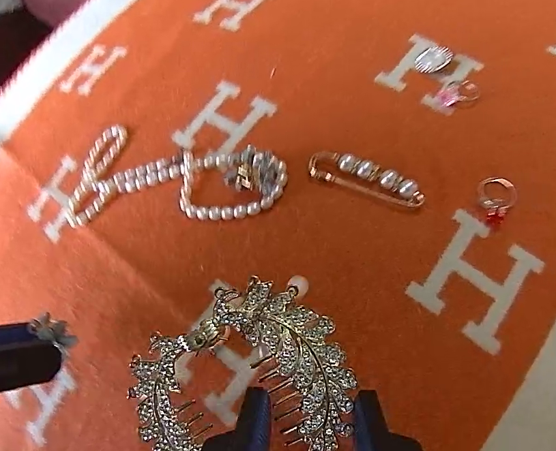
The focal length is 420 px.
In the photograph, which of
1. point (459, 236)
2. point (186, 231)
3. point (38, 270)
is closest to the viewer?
point (459, 236)

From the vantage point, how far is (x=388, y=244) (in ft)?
0.561

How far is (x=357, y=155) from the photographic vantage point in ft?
0.634

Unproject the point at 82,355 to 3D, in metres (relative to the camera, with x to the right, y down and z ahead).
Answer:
(-0.100, 0.061, 0.188)

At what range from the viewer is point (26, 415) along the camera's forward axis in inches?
7.24

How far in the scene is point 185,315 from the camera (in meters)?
0.181

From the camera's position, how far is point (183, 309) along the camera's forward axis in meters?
0.183

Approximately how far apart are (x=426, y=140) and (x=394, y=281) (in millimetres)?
72

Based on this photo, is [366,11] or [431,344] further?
[366,11]

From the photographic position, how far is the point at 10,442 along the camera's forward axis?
0.592ft

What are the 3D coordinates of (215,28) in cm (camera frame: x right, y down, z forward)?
(-4.4, -13.8, 26.6)

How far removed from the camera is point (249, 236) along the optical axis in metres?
0.189

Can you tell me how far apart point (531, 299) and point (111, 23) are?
36.5cm

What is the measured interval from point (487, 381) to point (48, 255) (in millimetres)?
236

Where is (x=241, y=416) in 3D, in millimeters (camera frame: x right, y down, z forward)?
(-10, 48, 99)

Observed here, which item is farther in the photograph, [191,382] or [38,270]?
[38,270]

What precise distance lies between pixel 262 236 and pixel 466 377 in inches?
4.15

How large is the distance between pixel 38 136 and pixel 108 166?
0.312 feet

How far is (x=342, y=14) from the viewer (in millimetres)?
241

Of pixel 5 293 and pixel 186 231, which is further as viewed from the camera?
pixel 5 293

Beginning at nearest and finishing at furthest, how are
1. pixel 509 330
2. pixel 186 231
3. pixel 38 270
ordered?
pixel 509 330
pixel 186 231
pixel 38 270

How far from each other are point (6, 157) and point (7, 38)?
3.746 feet

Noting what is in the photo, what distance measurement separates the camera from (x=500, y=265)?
0.155 m
